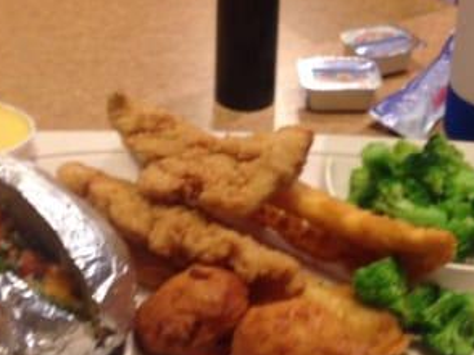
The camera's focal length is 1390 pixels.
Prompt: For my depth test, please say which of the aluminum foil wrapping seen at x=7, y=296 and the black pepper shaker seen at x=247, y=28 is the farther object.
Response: black pepper shaker

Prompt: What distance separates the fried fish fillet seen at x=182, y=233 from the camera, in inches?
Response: 24.8

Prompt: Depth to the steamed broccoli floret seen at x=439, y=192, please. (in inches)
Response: 26.5

